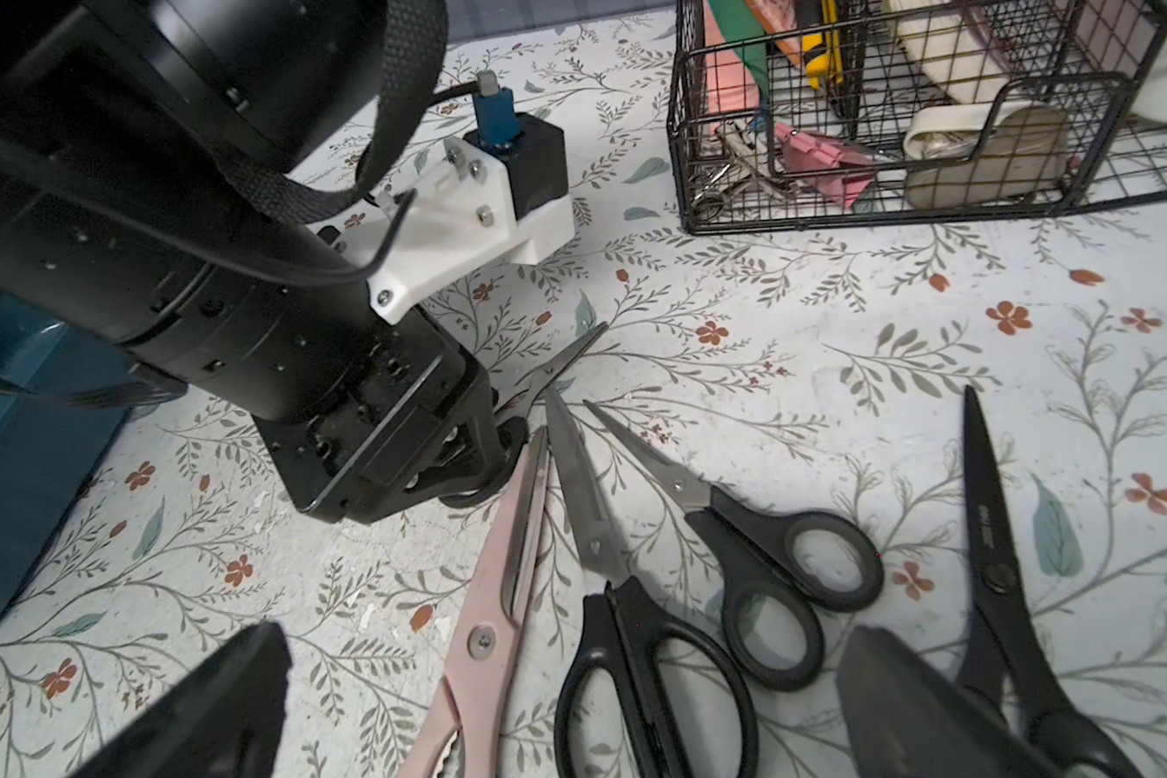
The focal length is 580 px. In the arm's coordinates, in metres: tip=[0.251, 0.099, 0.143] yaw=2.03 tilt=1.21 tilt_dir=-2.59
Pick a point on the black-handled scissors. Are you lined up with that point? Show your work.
Black-handled scissors: at (748, 538)
Where the gripper would land if it went straight down: (670, 773)
Offset right in the image ≈ 0.038 m
Offset up in the image ≈ 0.069 m
Image right, in the arm's axes = (cos(yaw), sin(yaw)) = (cos(2.03), sin(2.03)) = (-0.443, 0.896)
Image up, in the arm's axes = (-sin(yaw), cos(yaw)) = (-0.896, -0.443)
Move = offset right × image right + offset up × image up = 0.038 × (-0.443, 0.896) + 0.069 × (-0.896, -0.443) = (-0.079, 0.003) m
Goal = tip + move = (0.251, 0.099) + (-0.079, 0.003) = (0.172, 0.102) m
Distance to move = √((-0.079)² + 0.003²) = 0.079 m
Lined up (within 0.02 m)? 0.079 ≥ 0.02, so no
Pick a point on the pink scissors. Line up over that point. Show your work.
Pink scissors: at (470, 697)
Where the gripper would land if it went straight down: (670, 773)
Offset right in the image ≈ -0.073 m
Offset up in the image ≈ 0.024 m
Image right, in the arm's axes = (cos(yaw), sin(yaw)) = (cos(2.03), sin(2.03)) = (-0.443, 0.896)
Image up, in the arm's axes = (-sin(yaw), cos(yaw)) = (-0.896, -0.443)
Move = offset right × image right + offset up × image up = -0.073 × (-0.443, 0.896) + 0.024 × (-0.896, -0.443) = (0.011, -0.076) m
Goal = tip + move = (0.251, 0.099) + (0.011, -0.076) = (0.262, 0.023) m
Distance to move = √(0.011² + (-0.076)²) = 0.077 m
Lined up before moving (within 0.02 m)? 0.077 ≥ 0.02, so no
